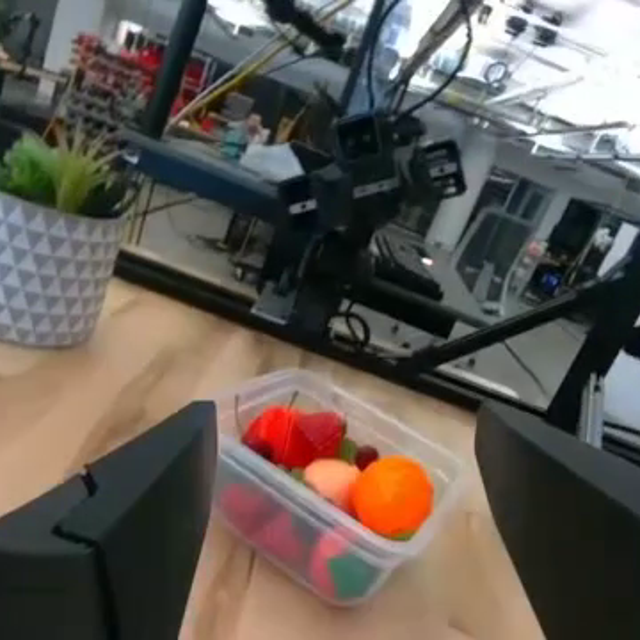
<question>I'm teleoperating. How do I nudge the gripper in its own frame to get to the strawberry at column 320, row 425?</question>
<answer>Right 0.5 cm; down 14.0 cm; forward 24.5 cm</answer>
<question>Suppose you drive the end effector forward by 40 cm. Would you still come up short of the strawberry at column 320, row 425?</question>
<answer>No</answer>
